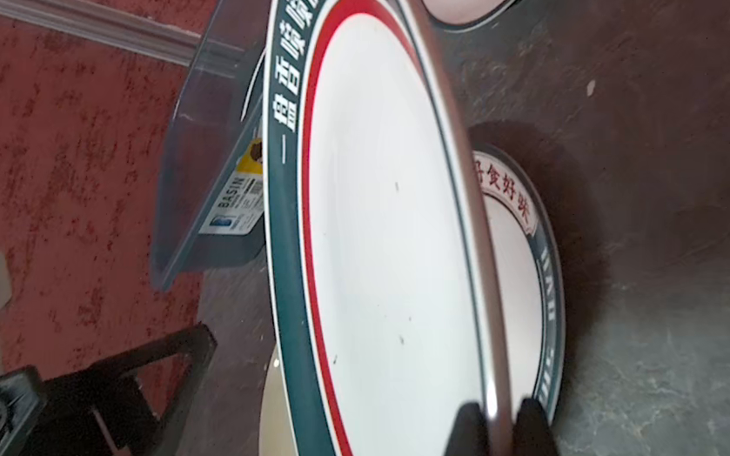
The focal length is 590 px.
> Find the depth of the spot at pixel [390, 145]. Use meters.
That's 0.161 m.
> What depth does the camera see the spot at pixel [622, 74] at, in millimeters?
Roughly 252 mm.
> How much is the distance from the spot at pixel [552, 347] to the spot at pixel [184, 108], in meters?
Best guess: 0.605 m.
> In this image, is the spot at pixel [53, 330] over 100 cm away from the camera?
nope
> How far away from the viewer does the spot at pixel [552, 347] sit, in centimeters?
25.7 cm or so.
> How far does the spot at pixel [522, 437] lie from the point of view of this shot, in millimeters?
86 mm from the camera.
